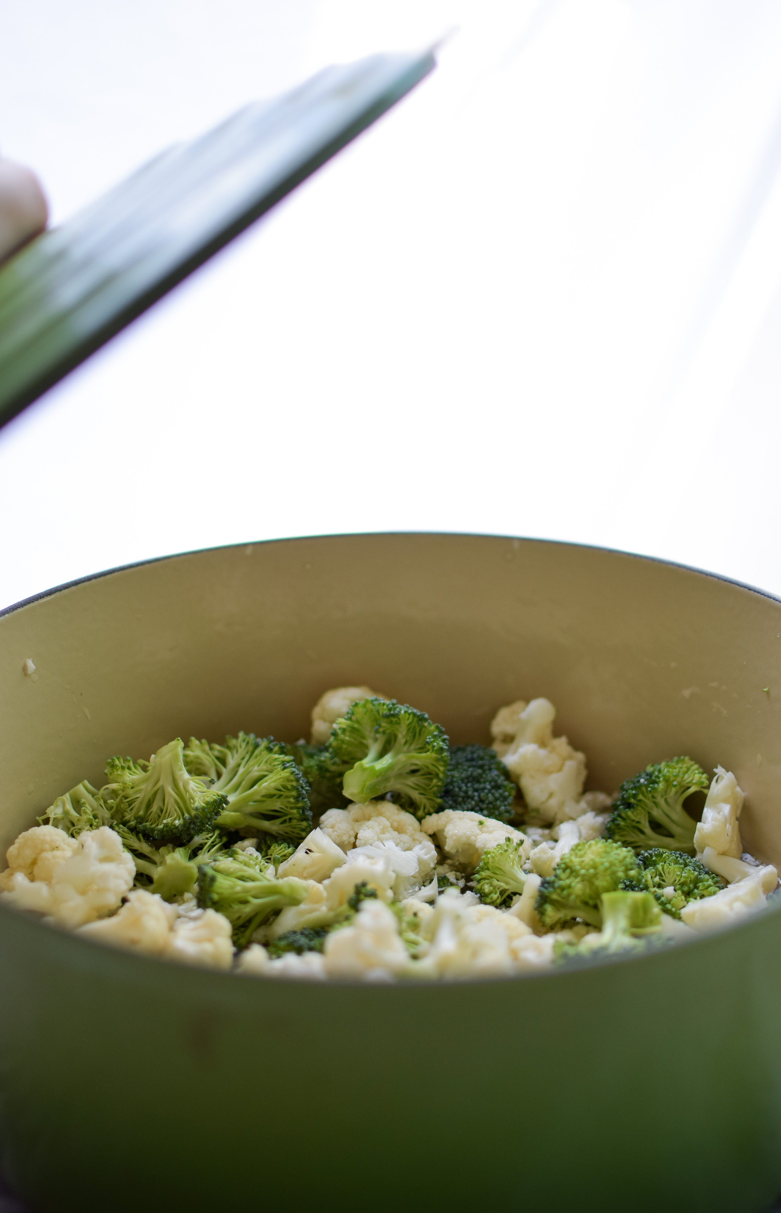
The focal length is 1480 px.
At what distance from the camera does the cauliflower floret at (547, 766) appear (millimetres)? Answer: roughly 515mm
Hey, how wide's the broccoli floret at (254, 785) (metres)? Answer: roughly 0.034m
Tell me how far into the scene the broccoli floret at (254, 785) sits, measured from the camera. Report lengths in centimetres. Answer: roughly 48.6cm
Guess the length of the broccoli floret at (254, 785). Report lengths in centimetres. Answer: roughly 4.9cm
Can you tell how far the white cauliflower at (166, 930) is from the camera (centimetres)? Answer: roughly 38.6cm
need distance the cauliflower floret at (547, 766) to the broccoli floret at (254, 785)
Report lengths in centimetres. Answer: roughly 10.4cm
